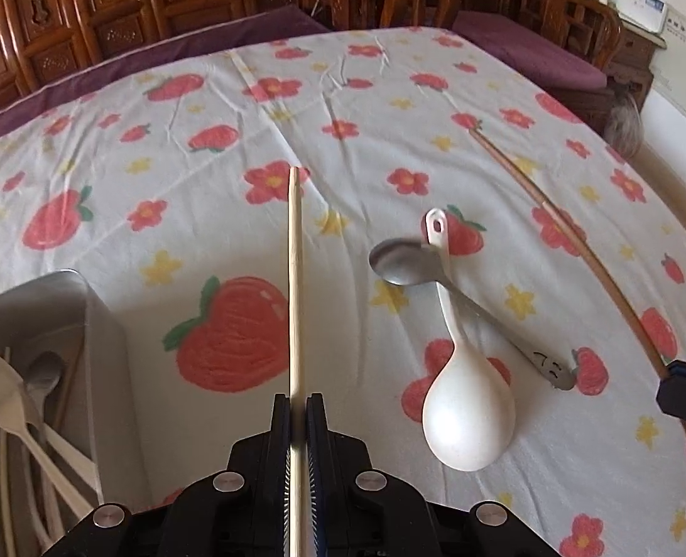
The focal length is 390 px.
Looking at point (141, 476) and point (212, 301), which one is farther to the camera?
point (212, 301)

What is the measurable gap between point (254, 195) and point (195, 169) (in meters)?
0.073

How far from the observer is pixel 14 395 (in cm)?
16.4

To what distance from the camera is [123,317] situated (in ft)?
0.747

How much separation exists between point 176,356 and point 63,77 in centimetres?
114.3

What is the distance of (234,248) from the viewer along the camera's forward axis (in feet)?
0.865

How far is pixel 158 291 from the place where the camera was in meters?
0.241

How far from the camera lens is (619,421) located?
0.197 meters

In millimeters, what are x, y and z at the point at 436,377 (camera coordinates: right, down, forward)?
(55, 56, 214)

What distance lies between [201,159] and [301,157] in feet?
0.305

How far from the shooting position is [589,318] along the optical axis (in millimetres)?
243

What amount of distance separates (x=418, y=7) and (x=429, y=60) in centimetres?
39.7

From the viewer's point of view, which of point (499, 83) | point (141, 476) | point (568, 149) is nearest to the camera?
point (141, 476)

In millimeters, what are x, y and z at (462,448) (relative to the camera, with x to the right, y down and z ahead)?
(63, 85, 178)

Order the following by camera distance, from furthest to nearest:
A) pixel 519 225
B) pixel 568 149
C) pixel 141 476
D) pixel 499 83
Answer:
pixel 499 83 > pixel 568 149 > pixel 519 225 > pixel 141 476

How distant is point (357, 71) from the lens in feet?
1.467

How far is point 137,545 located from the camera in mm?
56

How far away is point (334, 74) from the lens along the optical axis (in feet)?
1.441

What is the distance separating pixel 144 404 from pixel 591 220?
1.272 feet

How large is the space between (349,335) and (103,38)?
1177 millimetres

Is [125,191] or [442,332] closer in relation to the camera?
[442,332]

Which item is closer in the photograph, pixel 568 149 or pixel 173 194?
pixel 173 194

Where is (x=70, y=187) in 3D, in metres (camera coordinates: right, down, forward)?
(-0.268, -0.099, 0.310)
